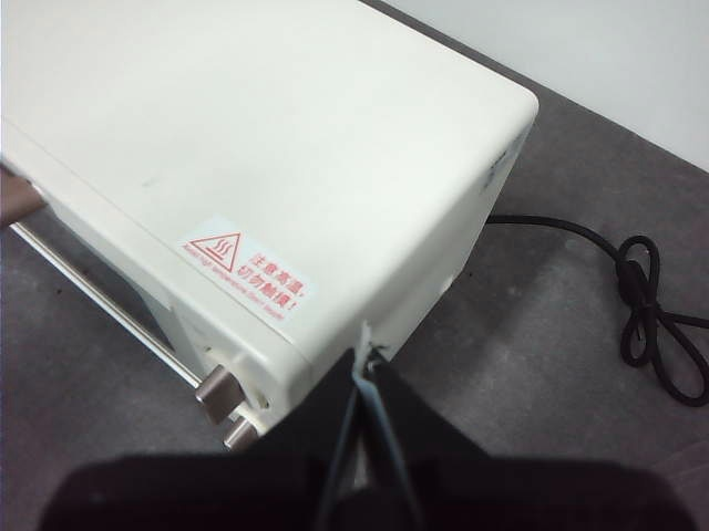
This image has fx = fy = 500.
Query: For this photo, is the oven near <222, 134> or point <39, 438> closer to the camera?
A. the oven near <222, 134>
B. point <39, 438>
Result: A
